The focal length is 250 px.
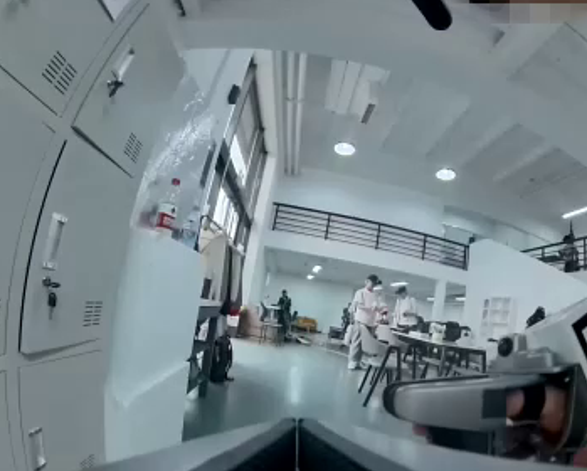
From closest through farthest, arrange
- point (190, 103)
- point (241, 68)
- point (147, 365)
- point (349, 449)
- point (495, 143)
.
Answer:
point (349, 449) → point (147, 365) → point (190, 103) → point (241, 68) → point (495, 143)

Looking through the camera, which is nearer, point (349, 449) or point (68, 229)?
point (349, 449)

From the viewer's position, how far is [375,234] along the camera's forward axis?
630.8 centimetres

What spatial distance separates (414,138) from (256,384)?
18.931ft

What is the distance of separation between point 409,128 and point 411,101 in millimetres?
724

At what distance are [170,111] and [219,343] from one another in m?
1.939

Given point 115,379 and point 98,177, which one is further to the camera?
point 115,379

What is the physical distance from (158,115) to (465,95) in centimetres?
525.1

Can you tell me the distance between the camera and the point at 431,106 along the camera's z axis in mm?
4513

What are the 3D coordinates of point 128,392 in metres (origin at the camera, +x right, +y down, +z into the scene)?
(-0.499, 0.443, 0.578)

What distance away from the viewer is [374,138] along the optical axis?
228.69 inches

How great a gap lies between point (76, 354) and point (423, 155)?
269.76 inches

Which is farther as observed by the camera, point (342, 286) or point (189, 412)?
point (342, 286)

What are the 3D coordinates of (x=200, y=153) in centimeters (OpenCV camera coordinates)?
(-42.2, -38.9, 115.9)

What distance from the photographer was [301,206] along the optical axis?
6.487 meters

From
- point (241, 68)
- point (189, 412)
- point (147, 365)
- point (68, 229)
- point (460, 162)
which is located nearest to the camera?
point (68, 229)

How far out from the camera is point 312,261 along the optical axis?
20.032 ft

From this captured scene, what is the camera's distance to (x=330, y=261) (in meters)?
6.104

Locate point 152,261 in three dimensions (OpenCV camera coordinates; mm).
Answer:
(-420, 64, 700)

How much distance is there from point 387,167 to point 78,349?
6922 millimetres

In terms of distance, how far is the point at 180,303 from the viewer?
36.61 inches

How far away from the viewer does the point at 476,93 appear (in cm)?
385.3

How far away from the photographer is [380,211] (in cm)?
646.6
